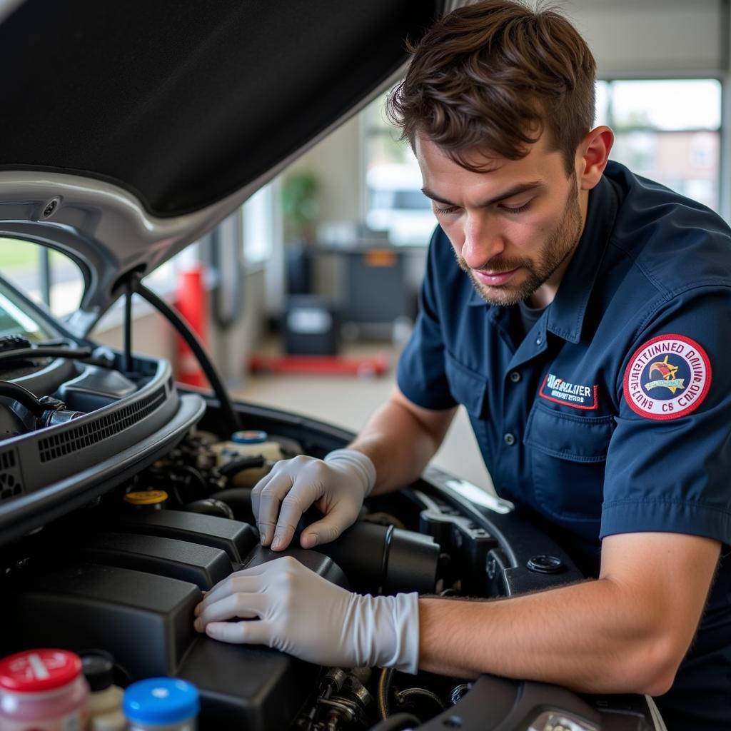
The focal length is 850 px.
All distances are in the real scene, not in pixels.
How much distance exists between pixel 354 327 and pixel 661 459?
6.46 m

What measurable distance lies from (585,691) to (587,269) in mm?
619

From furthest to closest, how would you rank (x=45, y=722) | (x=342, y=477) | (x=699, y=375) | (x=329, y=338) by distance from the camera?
(x=329, y=338) > (x=342, y=477) > (x=699, y=375) > (x=45, y=722)

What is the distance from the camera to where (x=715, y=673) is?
1.20m

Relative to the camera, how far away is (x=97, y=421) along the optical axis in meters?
1.04

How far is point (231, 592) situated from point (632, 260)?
0.72m

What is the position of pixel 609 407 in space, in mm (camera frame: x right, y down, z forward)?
(346, 60, 1207)

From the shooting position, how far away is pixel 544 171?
3.68 ft

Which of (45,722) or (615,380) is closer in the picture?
(45,722)

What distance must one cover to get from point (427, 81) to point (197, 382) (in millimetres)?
3877

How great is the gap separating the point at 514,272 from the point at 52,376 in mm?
697

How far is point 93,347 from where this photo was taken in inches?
62.1

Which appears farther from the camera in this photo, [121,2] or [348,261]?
[348,261]

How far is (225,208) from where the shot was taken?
5.25ft

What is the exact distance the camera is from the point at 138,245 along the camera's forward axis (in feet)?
4.87

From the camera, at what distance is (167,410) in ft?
4.33

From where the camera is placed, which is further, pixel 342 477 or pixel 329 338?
pixel 329 338

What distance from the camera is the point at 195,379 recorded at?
15.8 ft

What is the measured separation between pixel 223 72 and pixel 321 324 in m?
5.23

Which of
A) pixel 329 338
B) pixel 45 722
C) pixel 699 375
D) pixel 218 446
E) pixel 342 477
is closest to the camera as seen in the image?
pixel 45 722

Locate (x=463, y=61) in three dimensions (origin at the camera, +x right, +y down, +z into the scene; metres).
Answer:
(0.13, -0.40, 1.13)

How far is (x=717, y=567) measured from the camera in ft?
3.39

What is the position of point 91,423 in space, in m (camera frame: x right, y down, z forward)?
(-0.33, 0.07, 1.03)
